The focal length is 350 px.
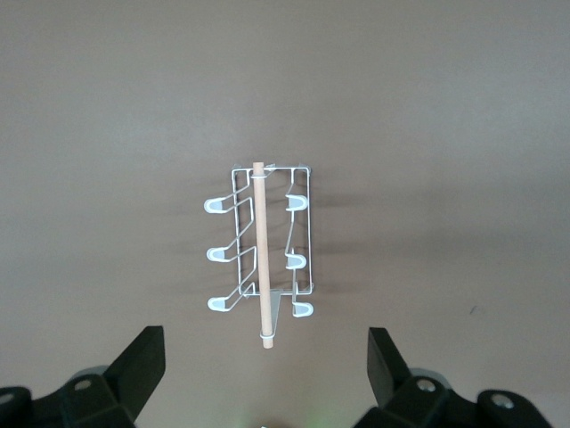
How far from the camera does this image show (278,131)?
59.0 cm

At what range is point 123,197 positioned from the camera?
62.3 centimetres

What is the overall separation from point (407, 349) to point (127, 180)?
603mm

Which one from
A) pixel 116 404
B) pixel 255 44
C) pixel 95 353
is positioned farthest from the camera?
pixel 95 353

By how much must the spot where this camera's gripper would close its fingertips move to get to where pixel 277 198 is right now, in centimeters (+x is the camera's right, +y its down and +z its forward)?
(-0.8, -9.6, 44.5)

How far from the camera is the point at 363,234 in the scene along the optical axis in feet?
2.014

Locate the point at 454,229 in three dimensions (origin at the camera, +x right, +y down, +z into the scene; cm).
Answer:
(29.4, 2.1, 60.5)

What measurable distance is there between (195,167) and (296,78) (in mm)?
230

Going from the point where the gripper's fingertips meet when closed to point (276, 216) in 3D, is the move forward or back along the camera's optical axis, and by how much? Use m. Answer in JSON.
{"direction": "forward", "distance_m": 0.451}

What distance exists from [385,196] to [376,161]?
6.2cm

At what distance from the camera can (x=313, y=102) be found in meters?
0.579

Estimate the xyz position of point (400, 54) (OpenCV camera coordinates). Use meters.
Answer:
(0.183, -0.265, 0.558)

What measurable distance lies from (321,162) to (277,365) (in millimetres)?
395

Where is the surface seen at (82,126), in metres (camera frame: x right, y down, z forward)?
(-0.362, -0.162, 0.604)

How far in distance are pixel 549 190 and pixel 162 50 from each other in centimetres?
70.0

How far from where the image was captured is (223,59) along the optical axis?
57.4cm

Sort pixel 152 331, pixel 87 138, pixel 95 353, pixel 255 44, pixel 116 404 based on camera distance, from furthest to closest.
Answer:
1. pixel 95 353
2. pixel 87 138
3. pixel 255 44
4. pixel 152 331
5. pixel 116 404

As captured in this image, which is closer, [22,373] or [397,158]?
[397,158]

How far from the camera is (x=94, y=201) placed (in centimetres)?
62.7

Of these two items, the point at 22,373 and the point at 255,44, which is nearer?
the point at 255,44

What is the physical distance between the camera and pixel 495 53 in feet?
1.810

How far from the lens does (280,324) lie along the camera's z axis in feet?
2.143

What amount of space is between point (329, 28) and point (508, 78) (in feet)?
0.989

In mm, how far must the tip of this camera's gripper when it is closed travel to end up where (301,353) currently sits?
537

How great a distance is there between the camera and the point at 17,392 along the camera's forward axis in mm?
100

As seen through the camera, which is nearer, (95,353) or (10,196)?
(10,196)

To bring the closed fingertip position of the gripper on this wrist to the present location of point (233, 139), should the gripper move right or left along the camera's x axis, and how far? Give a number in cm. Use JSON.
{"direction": "left", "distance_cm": 8.3}
